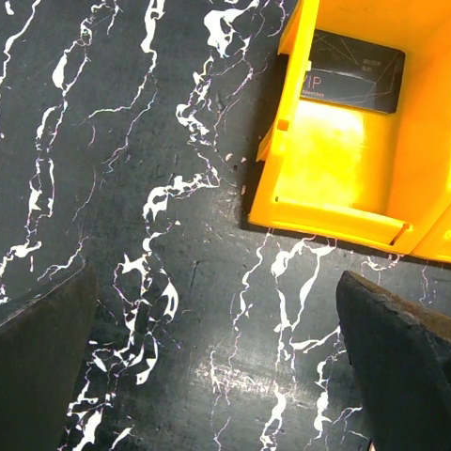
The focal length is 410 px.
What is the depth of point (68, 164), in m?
0.31
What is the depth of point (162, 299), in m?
0.31
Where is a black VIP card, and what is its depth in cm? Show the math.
Position in the image: (352, 79)
Endpoints: (347, 105), (362, 41)
Size in the image = sqrt((362 - 347)**2 + (105 - 41)**2) = 66 px
Physical size ~ 5.5 cm
Depth = focal length * physical size / size in the image = 410 * 5.5 / 66 = 34.2 cm
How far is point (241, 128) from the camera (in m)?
0.32
